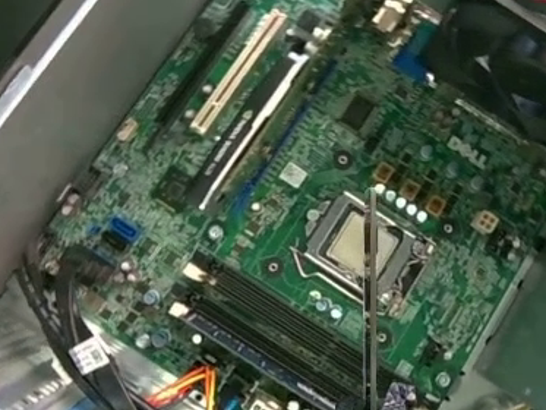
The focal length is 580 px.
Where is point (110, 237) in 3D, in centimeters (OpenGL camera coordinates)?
(-8.9, -1.8, -33.4)

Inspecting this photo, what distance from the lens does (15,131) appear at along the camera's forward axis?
0.259 metres

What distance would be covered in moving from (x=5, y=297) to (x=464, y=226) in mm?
273

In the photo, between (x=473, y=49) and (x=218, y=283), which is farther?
(x=218, y=283)

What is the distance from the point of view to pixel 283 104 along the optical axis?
0.907ft

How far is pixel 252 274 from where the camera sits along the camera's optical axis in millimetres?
340

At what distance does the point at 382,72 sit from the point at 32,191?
0.206m

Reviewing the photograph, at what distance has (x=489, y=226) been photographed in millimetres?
328

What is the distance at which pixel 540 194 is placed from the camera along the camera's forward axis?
339 millimetres

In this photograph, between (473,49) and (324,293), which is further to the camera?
(324,293)

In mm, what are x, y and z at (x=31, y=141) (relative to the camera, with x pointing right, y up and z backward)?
(-110, 30, -276)

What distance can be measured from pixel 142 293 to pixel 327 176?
125 millimetres

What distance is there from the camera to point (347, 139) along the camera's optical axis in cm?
34.4

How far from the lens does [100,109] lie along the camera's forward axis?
0.317 m

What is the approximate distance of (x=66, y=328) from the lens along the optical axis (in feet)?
0.910

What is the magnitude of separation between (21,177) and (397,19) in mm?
215

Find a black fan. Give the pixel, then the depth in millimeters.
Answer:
[540, 68], 230 millimeters
